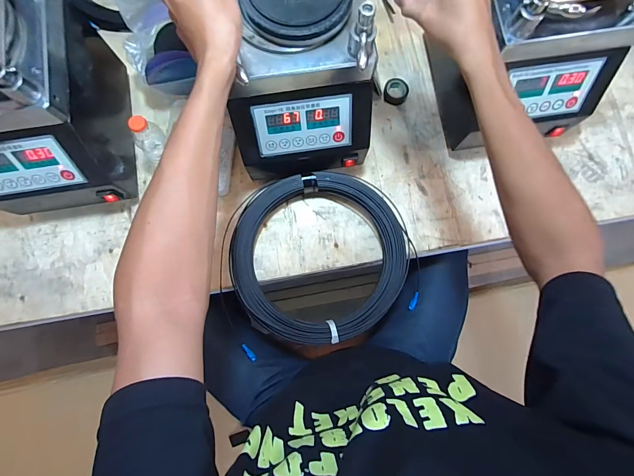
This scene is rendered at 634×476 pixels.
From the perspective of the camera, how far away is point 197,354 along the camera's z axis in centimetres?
27.2

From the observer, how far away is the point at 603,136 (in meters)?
0.672

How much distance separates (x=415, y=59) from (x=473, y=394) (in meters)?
0.664

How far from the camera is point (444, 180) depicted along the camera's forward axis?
0.659m

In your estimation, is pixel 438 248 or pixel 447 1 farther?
pixel 438 248

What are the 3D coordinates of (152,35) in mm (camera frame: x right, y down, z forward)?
(-299, -369, 592)

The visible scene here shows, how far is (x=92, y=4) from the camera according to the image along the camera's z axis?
2.286 ft

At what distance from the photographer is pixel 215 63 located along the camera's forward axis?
13.16 inches

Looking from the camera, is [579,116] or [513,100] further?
[579,116]

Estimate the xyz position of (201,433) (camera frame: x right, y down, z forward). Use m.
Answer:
(-0.082, 0.139, 0.230)

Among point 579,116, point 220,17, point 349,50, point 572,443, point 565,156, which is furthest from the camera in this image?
point 565,156

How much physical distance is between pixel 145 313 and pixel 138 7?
60.4cm

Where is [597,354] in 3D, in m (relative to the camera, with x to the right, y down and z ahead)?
(0.221, 0.092, 0.256)

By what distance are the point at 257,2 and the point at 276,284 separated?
0.923 m

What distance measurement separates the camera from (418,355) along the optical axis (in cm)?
62.6

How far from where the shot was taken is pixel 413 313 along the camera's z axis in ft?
2.139

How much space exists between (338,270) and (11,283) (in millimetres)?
890

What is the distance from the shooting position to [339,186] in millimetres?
606

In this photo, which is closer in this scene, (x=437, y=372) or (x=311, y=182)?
(x=437, y=372)

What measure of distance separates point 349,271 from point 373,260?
1.884ft

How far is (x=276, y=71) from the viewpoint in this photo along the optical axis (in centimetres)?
43.3

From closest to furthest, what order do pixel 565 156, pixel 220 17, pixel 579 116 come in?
pixel 220 17, pixel 579 116, pixel 565 156

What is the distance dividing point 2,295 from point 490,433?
0.801 meters
